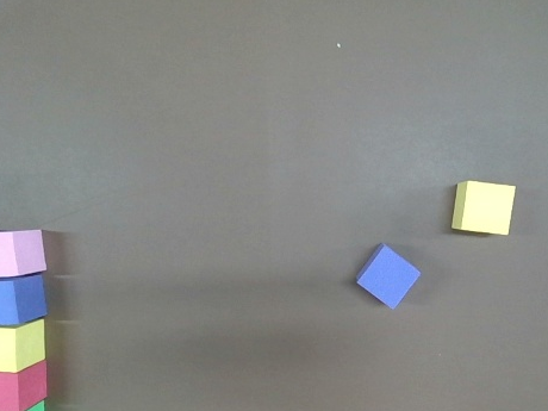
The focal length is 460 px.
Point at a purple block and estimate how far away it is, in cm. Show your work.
Position in the image: (388, 274)
Edge pixels: (368, 261), (408, 291)
Size in pixels = sqrt((408 - 368)**2 + (291 - 261)**2) = 50 px
Physical size ~ 6.4 cm
Depth = focal length * physical size / size in pixels = 460 * 6.4 / 50 = 58.9 cm
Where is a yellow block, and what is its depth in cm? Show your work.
Position in the image: (1, 348)
Edge pixels: (8, 327), (10, 372)
Size in pixels = sqrt((10 - 8)**2 + (372 - 327)**2) = 45 px
Physical size ~ 6.3 cm
Depth = focal length * physical size / size in pixels = 460 * 6.3 / 45 = 64.4 cm
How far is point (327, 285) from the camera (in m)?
0.657
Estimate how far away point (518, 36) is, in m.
0.606
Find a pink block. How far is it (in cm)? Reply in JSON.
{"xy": [10, 393], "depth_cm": 62.6}
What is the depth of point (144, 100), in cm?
63.4
